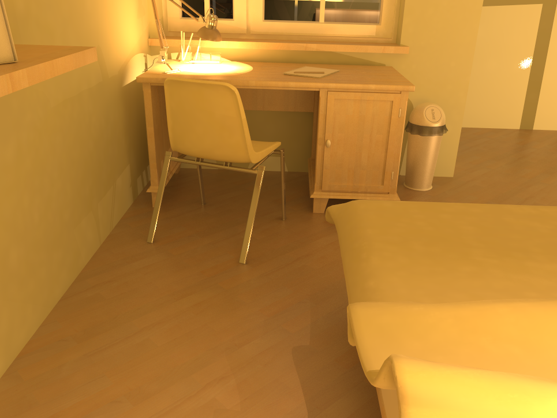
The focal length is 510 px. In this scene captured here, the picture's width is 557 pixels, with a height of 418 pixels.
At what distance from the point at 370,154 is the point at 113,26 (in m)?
1.44

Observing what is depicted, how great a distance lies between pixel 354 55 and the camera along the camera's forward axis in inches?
125

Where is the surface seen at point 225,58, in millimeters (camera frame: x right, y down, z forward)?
(-331, -938, 3206)

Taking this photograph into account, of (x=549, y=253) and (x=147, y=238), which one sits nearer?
(x=549, y=253)

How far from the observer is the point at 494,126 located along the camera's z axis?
4727mm

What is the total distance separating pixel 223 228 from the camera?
265 centimetres

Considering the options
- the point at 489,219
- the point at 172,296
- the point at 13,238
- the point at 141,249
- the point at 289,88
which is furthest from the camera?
the point at 289,88

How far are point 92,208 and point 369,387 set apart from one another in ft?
4.78

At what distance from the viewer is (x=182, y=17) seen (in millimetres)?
3253

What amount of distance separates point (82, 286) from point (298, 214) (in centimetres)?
120

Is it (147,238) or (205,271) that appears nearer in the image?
(205,271)

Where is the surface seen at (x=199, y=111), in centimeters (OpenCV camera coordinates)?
(-35, -43, 225)

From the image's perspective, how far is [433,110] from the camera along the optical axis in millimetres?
3047

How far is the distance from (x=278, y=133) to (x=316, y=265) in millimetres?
1322

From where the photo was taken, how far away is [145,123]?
313 centimetres

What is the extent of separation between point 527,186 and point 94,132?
2.67 metres

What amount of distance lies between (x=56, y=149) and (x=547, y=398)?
1789 mm

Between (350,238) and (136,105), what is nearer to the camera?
(350,238)

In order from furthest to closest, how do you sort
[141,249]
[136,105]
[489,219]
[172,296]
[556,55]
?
[556,55] → [136,105] → [141,249] → [172,296] → [489,219]

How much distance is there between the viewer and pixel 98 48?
2.35 metres

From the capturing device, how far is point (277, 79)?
8.51 ft

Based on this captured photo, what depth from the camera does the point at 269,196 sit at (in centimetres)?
308

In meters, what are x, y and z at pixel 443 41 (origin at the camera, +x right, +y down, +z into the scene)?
(1.01, -1.02, 3.12)
